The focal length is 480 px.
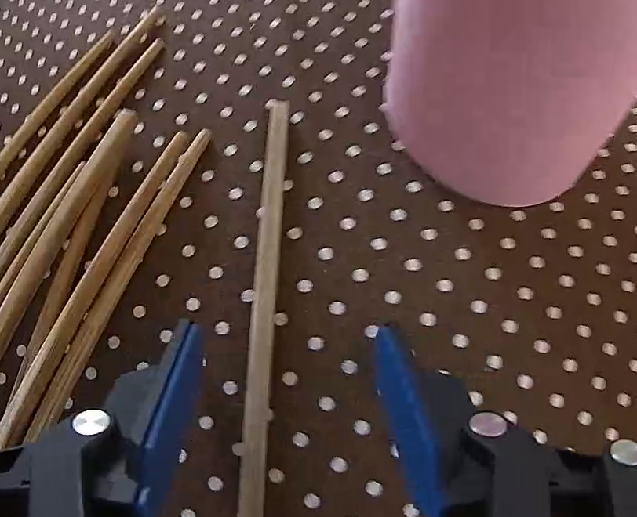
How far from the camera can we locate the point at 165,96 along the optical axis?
169mm

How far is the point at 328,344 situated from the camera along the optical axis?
0.440 ft

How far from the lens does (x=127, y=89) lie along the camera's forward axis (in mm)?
169

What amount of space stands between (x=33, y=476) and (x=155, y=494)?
0.073ft

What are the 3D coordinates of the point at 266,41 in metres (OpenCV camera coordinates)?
(-0.020, -0.087, 0.181)

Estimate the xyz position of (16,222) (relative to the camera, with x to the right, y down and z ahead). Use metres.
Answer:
(-0.108, -0.011, 0.150)

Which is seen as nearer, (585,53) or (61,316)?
(585,53)

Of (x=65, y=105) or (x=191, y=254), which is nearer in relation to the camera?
(x=191, y=254)

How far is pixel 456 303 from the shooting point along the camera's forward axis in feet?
0.46

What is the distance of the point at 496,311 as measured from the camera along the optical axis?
5.43 inches

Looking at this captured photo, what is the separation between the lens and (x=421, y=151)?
0.500ft

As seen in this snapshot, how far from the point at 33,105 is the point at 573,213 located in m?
0.21

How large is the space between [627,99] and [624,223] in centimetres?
6.1

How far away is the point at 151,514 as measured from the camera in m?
0.07

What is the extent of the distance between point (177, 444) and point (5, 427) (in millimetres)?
69

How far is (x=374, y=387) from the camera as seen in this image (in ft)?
0.42

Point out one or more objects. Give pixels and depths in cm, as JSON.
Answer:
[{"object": "lone chopstick", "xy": [269, 251], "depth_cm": 14.2}, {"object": "pink cup", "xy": [540, 16], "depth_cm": 8.8}]

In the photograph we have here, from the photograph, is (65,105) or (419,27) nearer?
(419,27)
